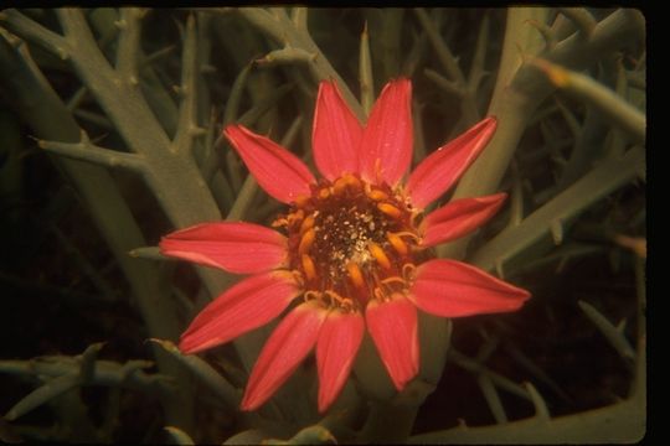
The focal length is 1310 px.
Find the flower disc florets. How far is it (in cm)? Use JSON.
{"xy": [352, 242], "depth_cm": 12.0}
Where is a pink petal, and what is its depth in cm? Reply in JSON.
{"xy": [228, 247], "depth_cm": 11.8}
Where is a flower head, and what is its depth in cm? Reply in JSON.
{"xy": [344, 248], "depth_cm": 11.9}
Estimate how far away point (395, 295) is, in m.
0.114
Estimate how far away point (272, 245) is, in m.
0.120
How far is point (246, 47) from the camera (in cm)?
14.8
